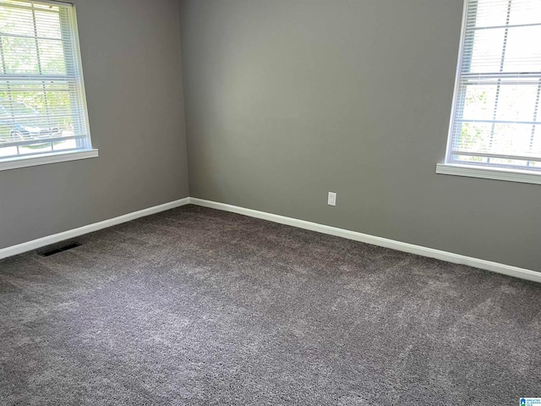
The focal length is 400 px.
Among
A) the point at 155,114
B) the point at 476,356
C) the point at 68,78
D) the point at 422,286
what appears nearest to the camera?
the point at 476,356

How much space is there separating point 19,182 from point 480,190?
3798 mm

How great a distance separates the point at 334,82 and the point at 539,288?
2.32 metres

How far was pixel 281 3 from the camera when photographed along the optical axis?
3.78 m

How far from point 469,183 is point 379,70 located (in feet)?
3.87

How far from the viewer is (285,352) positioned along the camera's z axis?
87.1 inches

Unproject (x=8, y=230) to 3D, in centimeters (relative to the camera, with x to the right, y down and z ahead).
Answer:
(-222, 23, 342)

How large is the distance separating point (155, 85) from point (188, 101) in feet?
1.49

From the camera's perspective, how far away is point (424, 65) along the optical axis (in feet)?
10.5

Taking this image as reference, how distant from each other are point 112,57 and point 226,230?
204 cm

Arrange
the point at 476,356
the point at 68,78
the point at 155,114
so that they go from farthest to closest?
the point at 155,114
the point at 68,78
the point at 476,356

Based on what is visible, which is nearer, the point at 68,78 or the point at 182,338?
the point at 182,338

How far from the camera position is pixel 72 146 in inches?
151

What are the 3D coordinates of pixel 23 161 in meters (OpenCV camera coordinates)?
(-2.10, -0.36, 3.42)

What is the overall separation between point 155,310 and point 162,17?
3242mm

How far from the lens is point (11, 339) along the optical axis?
232 cm

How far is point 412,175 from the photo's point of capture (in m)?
3.43

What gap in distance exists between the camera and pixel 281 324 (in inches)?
97.4

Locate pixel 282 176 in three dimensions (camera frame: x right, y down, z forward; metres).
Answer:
(0.13, -0.28, 4.20)

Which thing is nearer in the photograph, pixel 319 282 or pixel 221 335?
pixel 221 335

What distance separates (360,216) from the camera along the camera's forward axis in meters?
3.80

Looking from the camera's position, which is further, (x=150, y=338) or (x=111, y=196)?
(x=111, y=196)

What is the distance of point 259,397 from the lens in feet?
6.21
